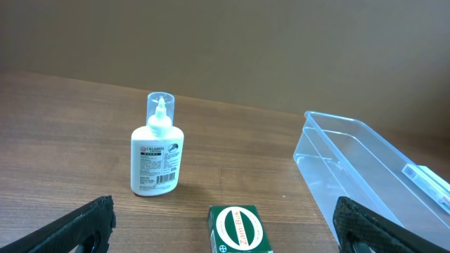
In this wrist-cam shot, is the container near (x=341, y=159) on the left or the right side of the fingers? Going by the photo, right.
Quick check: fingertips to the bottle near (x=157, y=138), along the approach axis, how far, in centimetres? Looks like 15.9 centimetres.
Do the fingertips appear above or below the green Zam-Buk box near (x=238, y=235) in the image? In the image, the fingertips are above the green Zam-Buk box near (x=238, y=235).
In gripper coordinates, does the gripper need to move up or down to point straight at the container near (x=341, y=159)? Move the gripper down.
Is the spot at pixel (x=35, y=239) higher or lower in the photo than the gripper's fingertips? In the photo, the spot at pixel (x=35, y=239) appears lower than the gripper's fingertips.
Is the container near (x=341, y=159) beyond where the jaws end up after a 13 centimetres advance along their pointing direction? Yes
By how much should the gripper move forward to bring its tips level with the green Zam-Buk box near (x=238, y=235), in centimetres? Around 10.5 centimetres to go.
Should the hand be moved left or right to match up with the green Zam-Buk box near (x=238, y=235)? Should be right.
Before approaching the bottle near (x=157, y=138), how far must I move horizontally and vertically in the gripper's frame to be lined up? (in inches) The gripper should go 3.1 inches left and 2.2 inches down.
